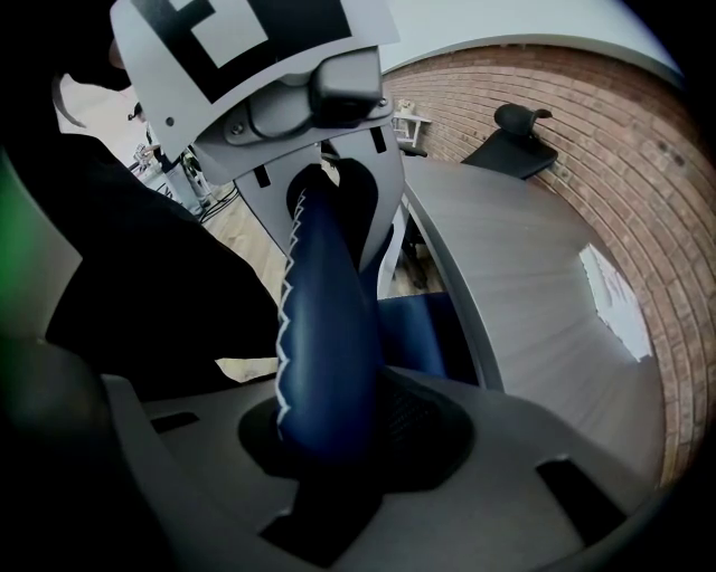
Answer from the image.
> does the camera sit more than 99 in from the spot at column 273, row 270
no
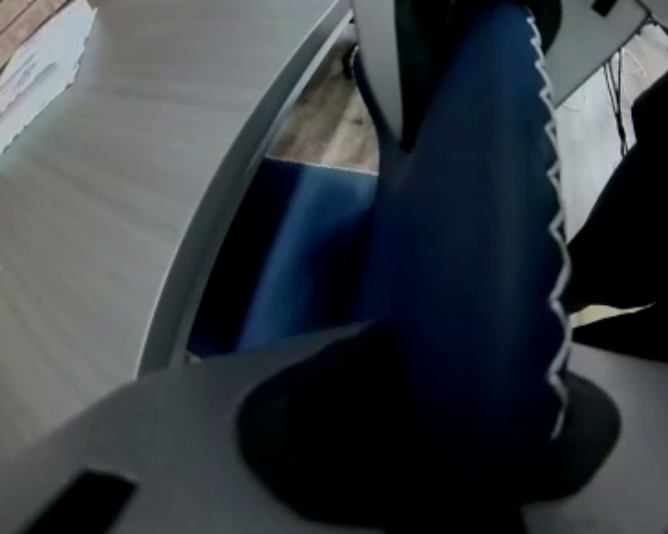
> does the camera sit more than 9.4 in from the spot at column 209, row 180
no
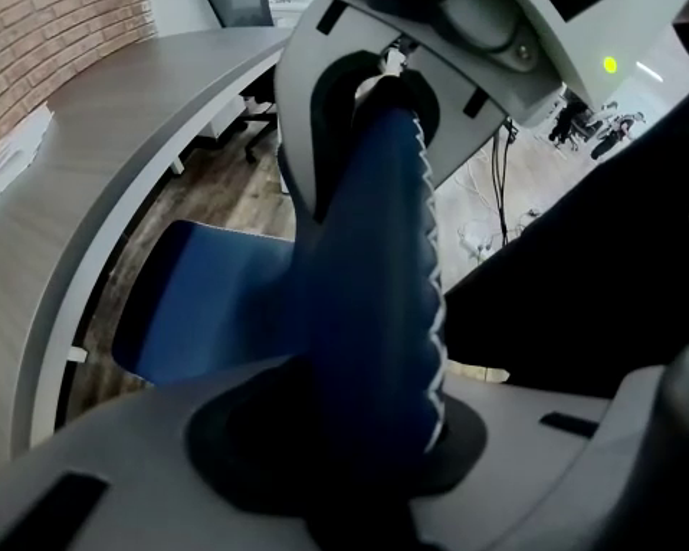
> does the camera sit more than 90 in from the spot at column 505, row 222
no
